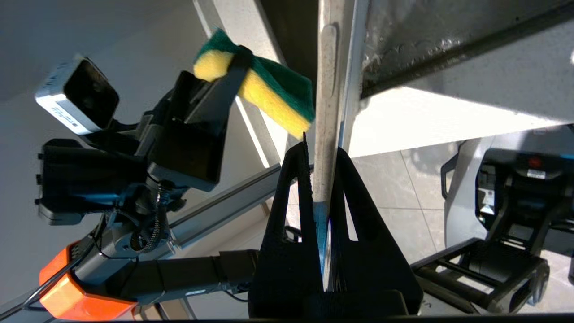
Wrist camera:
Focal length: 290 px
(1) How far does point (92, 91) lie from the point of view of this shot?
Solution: approximately 22.7 centimetres
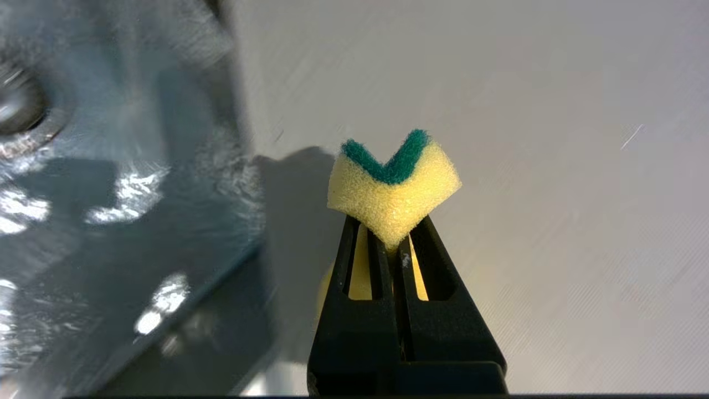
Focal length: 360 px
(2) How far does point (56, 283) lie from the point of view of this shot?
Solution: approximately 33.9 centimetres
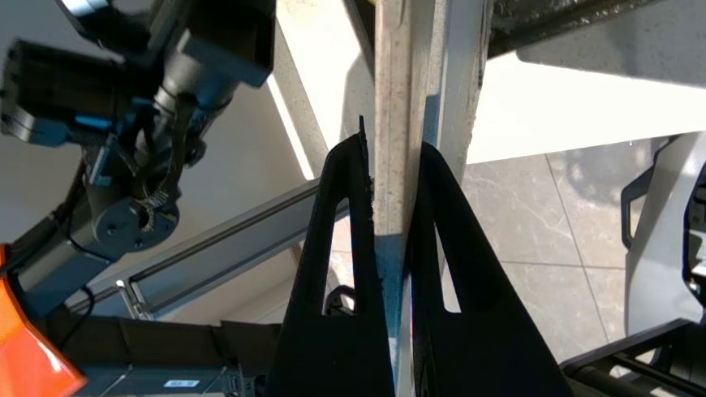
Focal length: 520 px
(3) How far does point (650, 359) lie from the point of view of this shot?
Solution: approximately 80.3 centimetres
